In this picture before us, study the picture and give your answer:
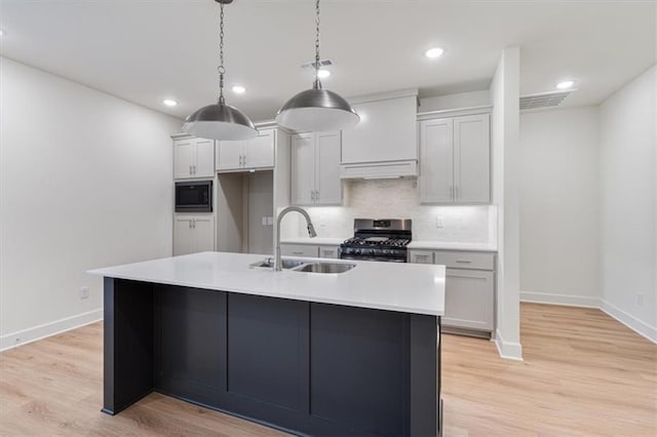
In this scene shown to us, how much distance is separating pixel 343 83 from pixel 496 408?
10.9 ft

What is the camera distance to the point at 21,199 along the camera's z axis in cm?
313

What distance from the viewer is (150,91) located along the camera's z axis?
385cm

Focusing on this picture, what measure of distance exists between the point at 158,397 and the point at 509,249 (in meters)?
3.07

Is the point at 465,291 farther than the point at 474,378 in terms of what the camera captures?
Yes

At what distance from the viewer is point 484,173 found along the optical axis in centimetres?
352

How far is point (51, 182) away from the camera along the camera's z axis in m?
3.37

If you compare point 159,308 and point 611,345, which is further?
point 611,345

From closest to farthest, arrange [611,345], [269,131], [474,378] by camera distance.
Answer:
[474,378], [611,345], [269,131]

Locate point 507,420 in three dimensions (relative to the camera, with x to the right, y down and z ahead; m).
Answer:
(1.13, 1.27, 2.00)

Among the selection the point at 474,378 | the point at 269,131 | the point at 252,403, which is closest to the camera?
the point at 252,403

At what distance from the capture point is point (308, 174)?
14.1 ft

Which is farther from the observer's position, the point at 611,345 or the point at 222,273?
the point at 611,345

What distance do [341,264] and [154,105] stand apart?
3674 millimetres

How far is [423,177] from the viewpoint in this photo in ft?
12.4

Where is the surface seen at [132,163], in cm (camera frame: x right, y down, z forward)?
(-259, -73, 421)

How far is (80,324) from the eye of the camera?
364 centimetres

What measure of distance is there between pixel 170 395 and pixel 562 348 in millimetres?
3456

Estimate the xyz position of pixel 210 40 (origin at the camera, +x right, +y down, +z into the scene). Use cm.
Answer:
(-101, -152, 271)

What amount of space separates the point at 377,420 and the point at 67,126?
419cm

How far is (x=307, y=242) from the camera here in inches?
158

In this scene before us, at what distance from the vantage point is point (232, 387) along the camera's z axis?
2.05 m

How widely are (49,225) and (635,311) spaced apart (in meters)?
6.39
